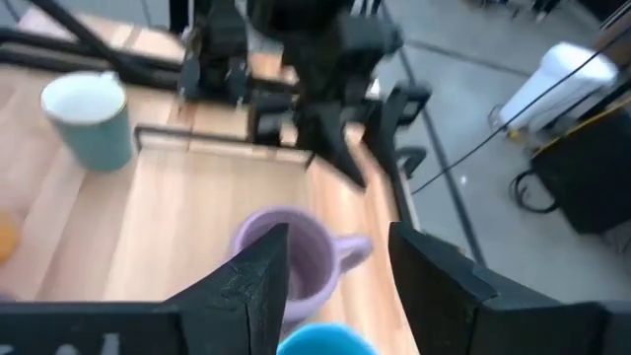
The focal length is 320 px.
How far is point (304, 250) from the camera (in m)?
0.27
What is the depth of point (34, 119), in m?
0.50
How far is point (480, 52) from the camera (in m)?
3.20
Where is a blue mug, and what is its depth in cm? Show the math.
Position in the image: (84, 98)
Endpoints: (79, 72), (93, 170)
Size in the image = √((93 − 79)² + (170 − 72)²) = 99 px
Physical size ≈ 13.6 cm
Depth = focal length × physical size / size in the image = 320 × 13.6 / 99 = 44.0 cm
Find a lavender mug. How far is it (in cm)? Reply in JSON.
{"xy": [325, 255], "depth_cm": 24.9}
